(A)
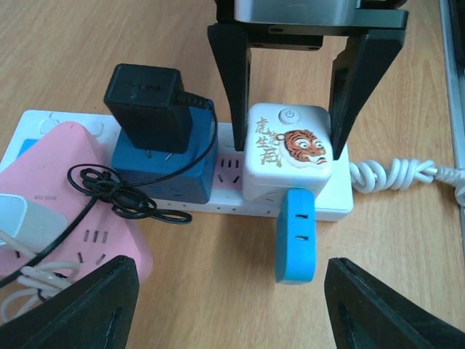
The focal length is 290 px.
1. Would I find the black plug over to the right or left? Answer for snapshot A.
left
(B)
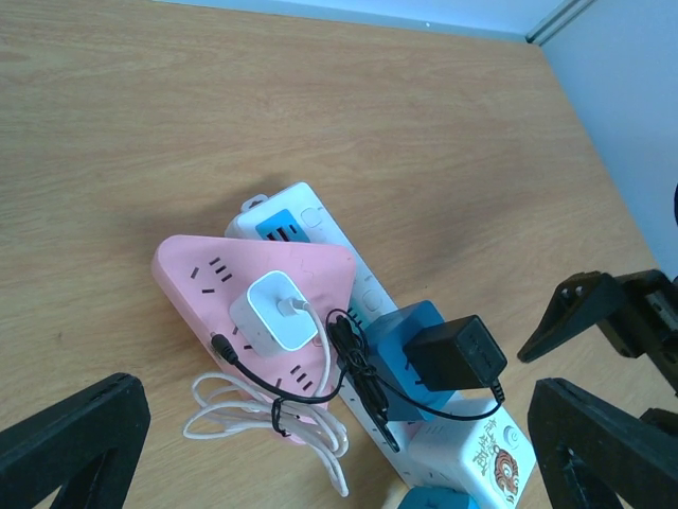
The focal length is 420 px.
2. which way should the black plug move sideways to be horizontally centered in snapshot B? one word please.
left
